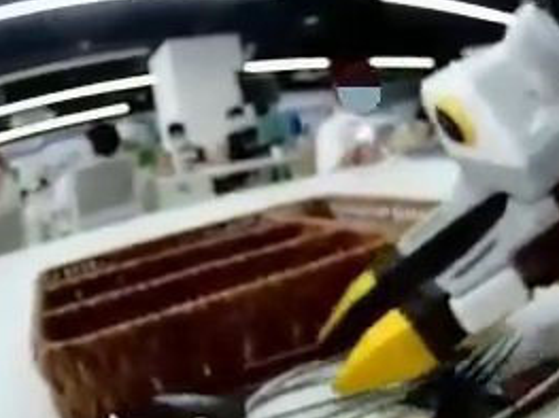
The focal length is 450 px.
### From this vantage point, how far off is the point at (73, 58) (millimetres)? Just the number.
4165

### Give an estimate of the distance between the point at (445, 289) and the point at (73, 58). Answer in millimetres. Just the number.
4827

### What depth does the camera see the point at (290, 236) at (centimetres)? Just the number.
44.9

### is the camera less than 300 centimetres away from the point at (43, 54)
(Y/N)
N

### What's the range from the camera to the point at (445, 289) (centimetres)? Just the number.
18.0

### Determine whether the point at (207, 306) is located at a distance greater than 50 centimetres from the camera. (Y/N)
N

